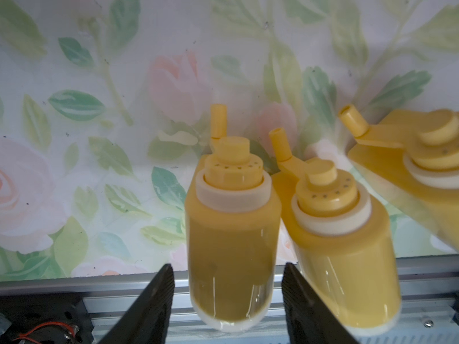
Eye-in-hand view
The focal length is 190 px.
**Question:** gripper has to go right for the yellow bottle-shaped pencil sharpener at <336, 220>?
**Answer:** yes

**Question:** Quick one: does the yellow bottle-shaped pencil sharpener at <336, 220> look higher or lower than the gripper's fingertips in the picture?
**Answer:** higher

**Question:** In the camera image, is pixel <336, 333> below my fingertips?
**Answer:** yes

